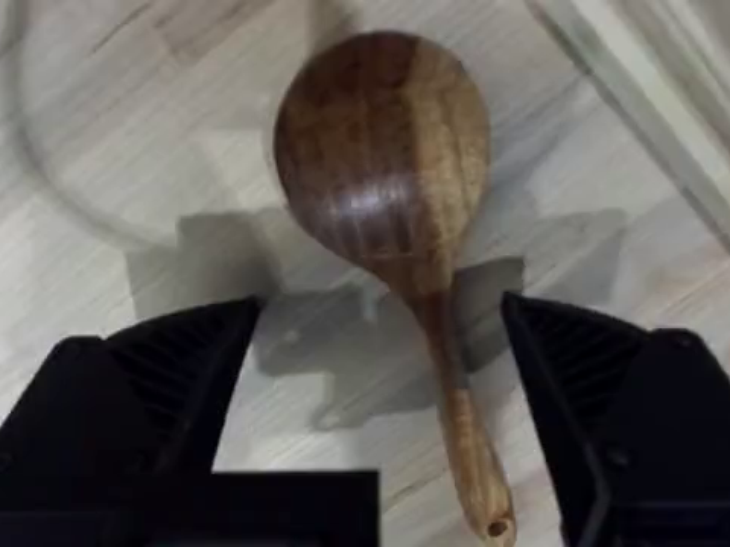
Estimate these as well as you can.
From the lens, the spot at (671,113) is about 18.7 centimeters away.
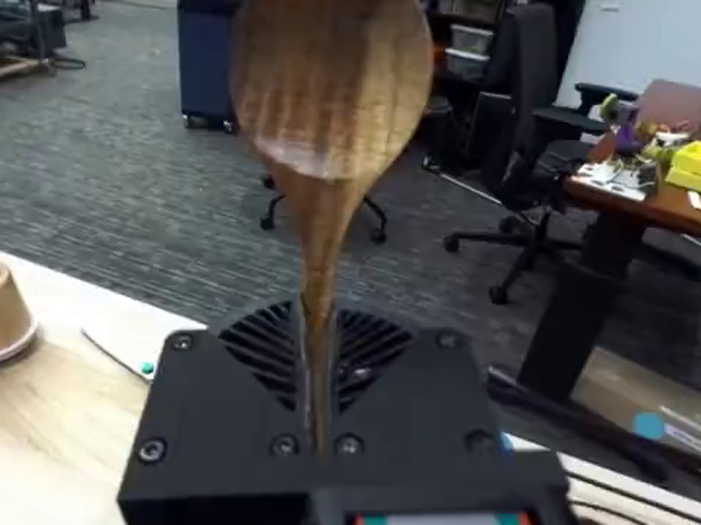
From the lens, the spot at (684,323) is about 236.1 centimeters away.
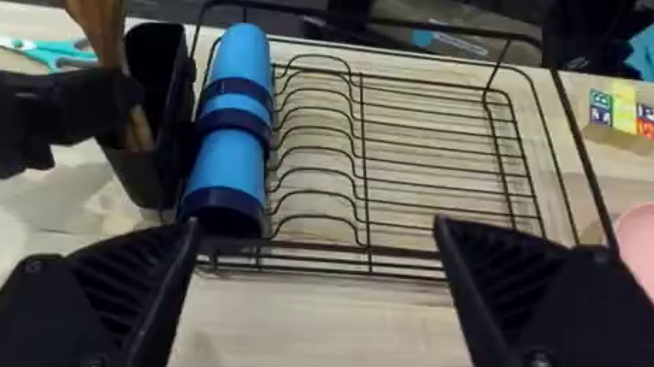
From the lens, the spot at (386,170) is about 59.6 centimeters away.
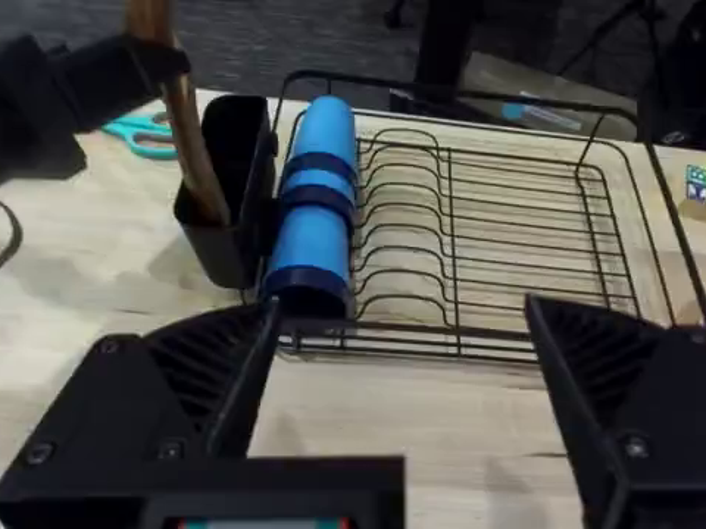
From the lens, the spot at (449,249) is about 58.2 centimeters away.
